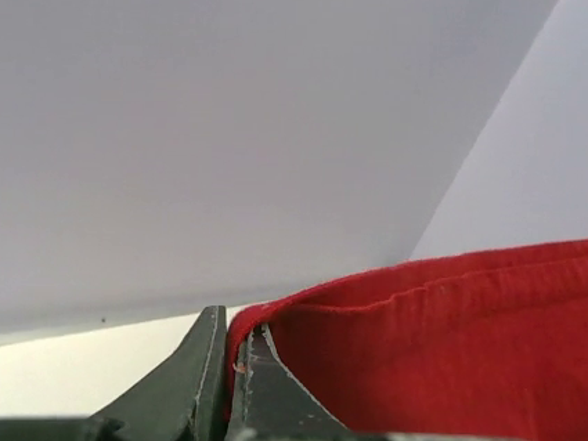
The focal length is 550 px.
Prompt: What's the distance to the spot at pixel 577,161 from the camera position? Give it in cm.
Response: 91.1cm

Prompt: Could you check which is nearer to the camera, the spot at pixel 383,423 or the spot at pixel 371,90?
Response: the spot at pixel 383,423

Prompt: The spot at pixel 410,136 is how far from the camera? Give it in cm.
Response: 95.5cm

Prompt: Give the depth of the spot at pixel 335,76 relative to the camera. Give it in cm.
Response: 78.9cm

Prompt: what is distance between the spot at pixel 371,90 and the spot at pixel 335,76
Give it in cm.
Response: 7.8cm

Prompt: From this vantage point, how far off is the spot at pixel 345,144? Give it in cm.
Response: 89.1cm

